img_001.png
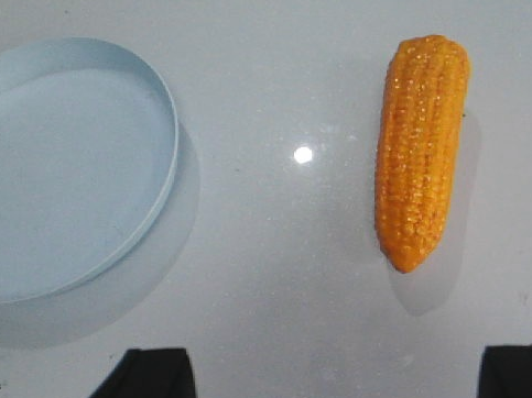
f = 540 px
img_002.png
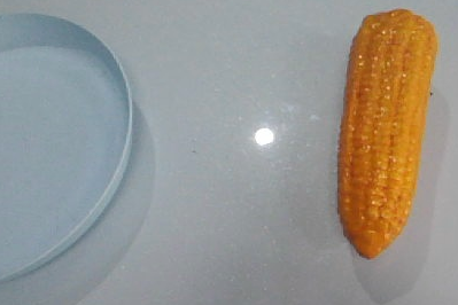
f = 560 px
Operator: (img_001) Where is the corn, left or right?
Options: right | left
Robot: right
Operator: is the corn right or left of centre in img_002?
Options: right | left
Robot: right
